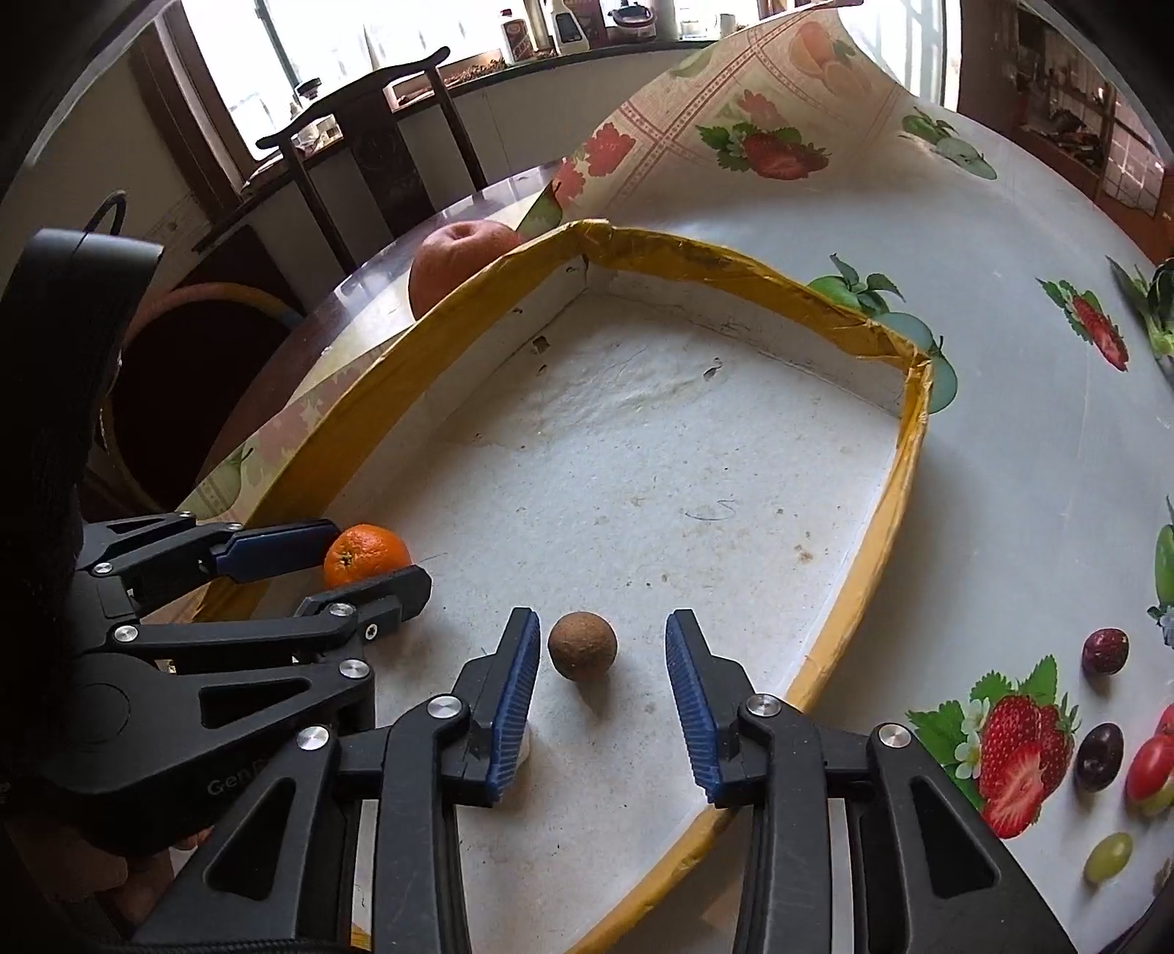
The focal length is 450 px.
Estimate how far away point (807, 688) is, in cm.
9.4
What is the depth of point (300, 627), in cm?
8.9
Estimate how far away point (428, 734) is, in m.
0.071
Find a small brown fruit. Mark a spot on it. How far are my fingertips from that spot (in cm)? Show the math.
Where the fingertips would meet: pixel (602, 629), depth ≈ 12.9 cm
Small brown fruit: pixel (580, 643), depth ≈ 12.7 cm
Forward = object depth - fingertip depth = 12.7 - 12.9 = -0.2 cm
Right of the fingertips ≈ -0.6 cm
Down from the fingertips ≈ 0.4 cm
Total distance = sqrt(forward^2 + right^2 + down^2) = sqrt((-0.2)^2 + (-0.6)^2 + 0.4^2) = 0.7 cm
